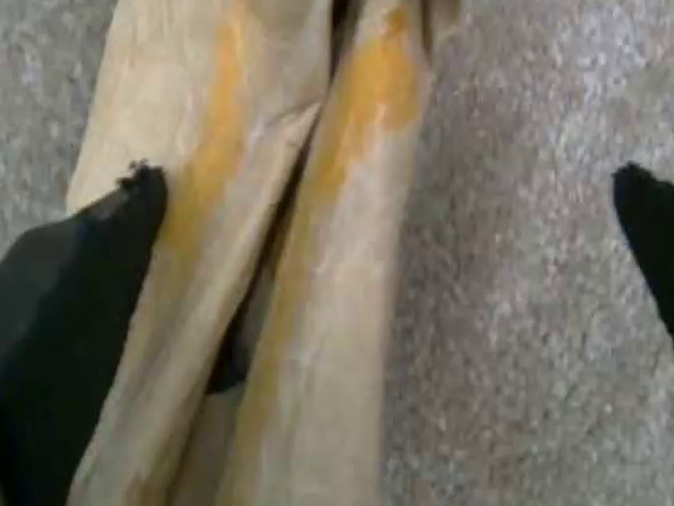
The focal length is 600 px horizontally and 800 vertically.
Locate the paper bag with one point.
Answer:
[286,157]

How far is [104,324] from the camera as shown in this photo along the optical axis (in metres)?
0.099

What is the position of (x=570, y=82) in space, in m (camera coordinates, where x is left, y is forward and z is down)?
(-0.063, 0.155, -0.034)

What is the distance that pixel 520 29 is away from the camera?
15.3 centimetres

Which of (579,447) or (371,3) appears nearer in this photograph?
(371,3)

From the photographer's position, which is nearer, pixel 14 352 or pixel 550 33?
pixel 14 352

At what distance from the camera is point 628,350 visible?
15.3 cm

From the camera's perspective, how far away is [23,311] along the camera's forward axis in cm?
8.0

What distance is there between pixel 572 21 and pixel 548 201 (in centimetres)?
3.8

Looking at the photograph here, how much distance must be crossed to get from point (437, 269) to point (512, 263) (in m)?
0.020

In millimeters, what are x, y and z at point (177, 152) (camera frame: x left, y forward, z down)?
(32, 119, -15)

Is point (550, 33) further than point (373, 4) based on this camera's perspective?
Yes

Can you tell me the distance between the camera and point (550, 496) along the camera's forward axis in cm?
14.7

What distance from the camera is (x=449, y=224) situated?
0.482ft

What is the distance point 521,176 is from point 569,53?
3.0 cm

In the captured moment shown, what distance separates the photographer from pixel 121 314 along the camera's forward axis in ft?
0.345

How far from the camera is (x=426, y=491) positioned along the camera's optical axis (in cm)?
14.1
